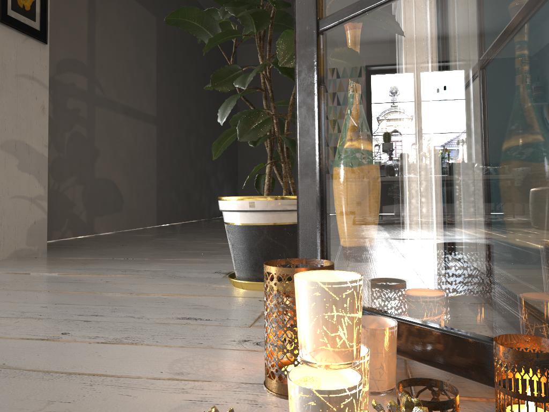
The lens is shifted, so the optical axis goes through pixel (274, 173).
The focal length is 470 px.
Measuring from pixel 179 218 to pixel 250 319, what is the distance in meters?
4.70

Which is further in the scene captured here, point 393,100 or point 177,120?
point 177,120

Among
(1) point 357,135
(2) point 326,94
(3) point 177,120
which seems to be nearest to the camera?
(1) point 357,135

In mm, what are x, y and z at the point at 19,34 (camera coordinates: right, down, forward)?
(-1348, -734, 2508)

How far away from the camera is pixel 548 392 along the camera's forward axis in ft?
1.78

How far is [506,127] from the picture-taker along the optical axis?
2.24 feet

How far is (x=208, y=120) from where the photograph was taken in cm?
681

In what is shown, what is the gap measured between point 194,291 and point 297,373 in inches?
39.5

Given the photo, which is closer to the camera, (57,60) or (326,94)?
(326,94)

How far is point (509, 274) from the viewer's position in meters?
0.67

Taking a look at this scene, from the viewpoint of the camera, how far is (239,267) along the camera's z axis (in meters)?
1.53

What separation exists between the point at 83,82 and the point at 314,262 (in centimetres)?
355

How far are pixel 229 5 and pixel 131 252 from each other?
156 cm

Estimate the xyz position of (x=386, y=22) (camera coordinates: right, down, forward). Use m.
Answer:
(0.21, -0.28, 0.88)

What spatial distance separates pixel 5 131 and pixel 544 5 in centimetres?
246

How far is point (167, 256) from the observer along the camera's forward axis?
238cm

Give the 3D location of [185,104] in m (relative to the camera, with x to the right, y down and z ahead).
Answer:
(-1.12, -0.87, 5.97)

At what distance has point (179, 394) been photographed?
27.8 inches

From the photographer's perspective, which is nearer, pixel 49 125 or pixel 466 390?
pixel 466 390

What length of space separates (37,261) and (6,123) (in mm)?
722

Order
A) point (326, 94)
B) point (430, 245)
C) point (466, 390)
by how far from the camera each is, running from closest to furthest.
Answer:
point (466, 390) < point (430, 245) < point (326, 94)

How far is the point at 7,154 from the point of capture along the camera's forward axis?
7.89 feet

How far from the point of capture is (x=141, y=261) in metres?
2.21
